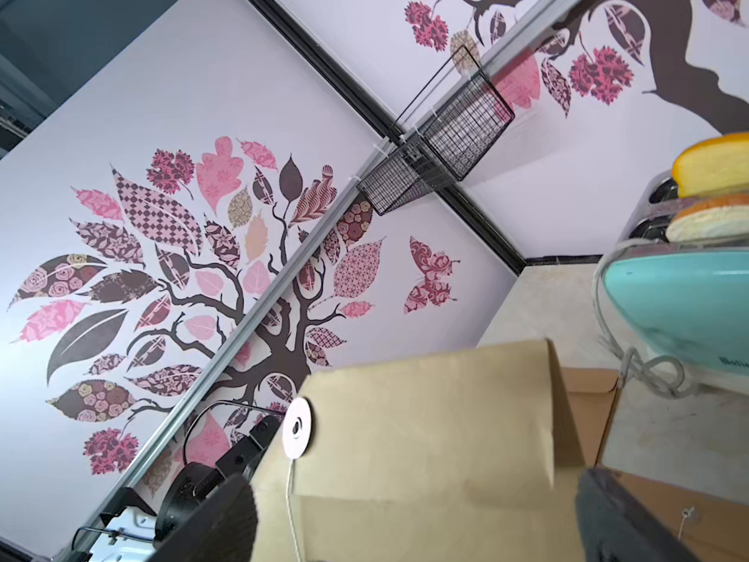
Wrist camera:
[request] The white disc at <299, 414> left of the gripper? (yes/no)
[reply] yes
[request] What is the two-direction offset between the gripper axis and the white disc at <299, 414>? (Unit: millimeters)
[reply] left by 55 millimeters and down by 53 millimeters
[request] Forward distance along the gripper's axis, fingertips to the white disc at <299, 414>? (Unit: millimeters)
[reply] 75 millimeters
